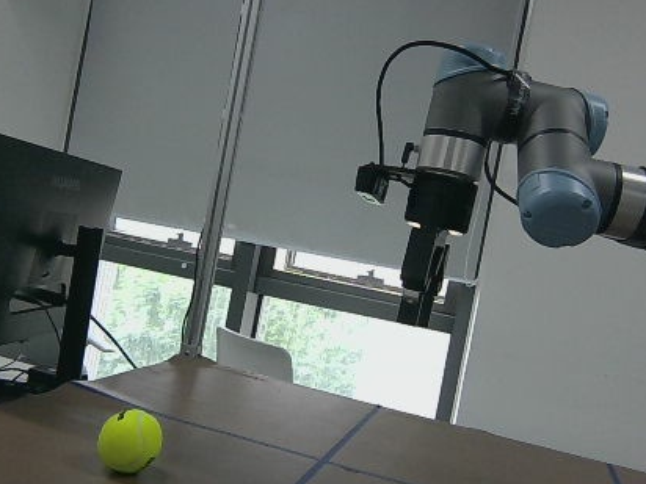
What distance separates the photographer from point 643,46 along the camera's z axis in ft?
7.712

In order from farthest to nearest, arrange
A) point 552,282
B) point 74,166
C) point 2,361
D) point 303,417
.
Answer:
point 552,282 > point 2,361 > point 74,166 > point 303,417

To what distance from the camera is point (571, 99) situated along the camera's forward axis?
2.652 ft

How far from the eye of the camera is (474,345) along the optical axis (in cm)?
242.4

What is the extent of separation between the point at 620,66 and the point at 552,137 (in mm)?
1801

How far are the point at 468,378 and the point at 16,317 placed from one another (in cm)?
164.1

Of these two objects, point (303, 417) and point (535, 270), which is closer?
point (303, 417)

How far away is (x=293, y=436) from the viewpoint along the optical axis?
3.402 ft

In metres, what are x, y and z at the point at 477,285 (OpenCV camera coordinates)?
(0.517, 0.147, 2.454)

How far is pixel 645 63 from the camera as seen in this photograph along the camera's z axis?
234.7cm

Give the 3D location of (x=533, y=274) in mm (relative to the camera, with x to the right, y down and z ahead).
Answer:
(687, 108, 2392)

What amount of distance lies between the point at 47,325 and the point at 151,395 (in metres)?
0.275

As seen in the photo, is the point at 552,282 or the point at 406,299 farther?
the point at 552,282

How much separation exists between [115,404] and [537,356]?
1.684m

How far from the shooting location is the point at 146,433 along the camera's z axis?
776mm

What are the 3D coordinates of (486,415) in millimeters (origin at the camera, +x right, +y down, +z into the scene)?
(535, 570, 2396)

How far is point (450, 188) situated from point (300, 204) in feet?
6.496

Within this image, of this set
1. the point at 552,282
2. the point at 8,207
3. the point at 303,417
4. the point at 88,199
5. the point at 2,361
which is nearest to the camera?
the point at 8,207

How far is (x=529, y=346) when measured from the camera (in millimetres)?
2379

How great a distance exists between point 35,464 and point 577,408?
6.388 feet

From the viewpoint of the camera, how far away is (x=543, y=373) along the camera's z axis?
2361mm

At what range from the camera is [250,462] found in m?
0.890

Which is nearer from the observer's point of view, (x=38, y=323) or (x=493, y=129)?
(x=493, y=129)
